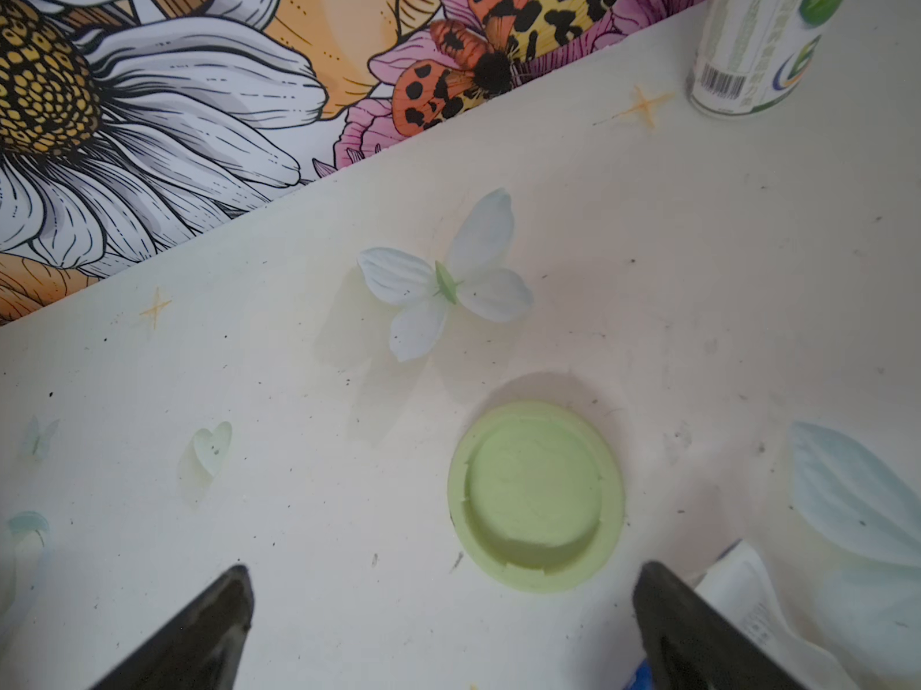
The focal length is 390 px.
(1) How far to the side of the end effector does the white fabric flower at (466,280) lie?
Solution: 12 millimetres to the right
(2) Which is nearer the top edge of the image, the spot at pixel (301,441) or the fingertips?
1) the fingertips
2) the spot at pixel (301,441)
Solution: 2) the spot at pixel (301,441)
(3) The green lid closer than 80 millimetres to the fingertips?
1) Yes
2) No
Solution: 2) No
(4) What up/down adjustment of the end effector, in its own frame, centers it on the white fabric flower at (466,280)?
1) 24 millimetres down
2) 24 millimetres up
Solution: 2) 24 millimetres up
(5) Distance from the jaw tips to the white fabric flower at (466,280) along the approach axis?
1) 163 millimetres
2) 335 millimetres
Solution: 1) 163 millimetres
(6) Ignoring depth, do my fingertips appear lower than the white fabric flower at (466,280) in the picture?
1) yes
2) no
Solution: 1) yes
